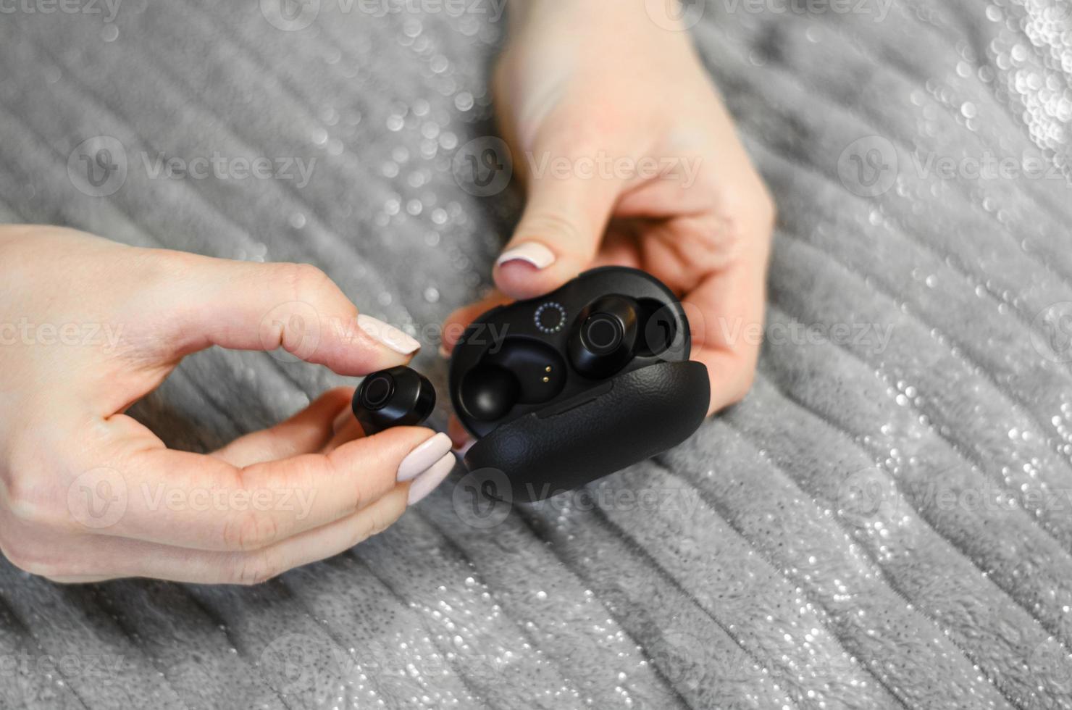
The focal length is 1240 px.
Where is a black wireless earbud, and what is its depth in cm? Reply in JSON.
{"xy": [605, 337], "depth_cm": 30.8}
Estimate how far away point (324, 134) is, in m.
0.384
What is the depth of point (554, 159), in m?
0.345
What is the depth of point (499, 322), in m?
0.325
